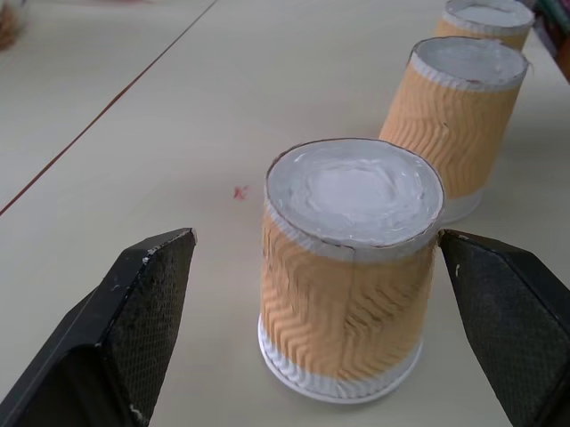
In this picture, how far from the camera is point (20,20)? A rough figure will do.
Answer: Roughly 34cm from the viewpoint.
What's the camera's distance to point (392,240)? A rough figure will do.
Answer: 9cm.
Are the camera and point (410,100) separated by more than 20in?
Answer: No
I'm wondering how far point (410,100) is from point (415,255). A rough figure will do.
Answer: It's about 11cm.
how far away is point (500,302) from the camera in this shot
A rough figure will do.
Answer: 7cm or so.
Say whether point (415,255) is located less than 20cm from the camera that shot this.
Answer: Yes
